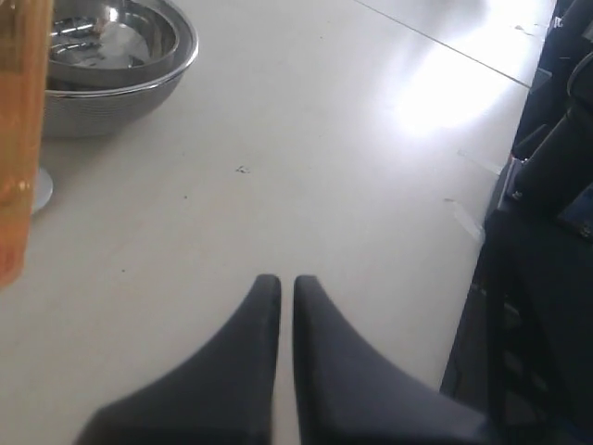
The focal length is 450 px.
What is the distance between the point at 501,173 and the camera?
0.530 metres

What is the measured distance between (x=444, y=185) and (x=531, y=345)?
7.12 inches

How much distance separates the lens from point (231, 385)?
0.064 metres

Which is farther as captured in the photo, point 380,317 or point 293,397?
point 380,317

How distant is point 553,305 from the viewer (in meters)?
0.398

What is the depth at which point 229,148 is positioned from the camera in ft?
1.436

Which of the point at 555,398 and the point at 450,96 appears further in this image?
the point at 450,96

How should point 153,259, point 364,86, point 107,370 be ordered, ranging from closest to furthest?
point 107,370, point 153,259, point 364,86

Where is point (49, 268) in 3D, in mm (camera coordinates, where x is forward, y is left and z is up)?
(302, 161, -44)

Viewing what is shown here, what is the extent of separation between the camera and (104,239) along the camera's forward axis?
0.329 metres

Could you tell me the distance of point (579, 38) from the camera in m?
1.028

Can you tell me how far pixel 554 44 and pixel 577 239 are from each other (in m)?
0.801

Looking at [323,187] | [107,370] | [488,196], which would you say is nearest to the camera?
[107,370]

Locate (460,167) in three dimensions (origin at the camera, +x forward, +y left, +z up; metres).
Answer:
(0.528, -0.192, 0.040)

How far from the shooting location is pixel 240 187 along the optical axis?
0.404m

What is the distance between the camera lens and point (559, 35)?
1054 millimetres

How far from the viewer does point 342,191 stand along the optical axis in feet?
1.441

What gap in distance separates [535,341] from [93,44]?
0.464 m

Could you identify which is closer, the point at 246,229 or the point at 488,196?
the point at 246,229

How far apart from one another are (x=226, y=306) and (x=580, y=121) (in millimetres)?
344

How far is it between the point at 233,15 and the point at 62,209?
41.5 cm

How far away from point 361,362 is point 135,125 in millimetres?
399

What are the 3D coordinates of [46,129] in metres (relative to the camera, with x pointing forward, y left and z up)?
(0.352, 0.189, 0.055)
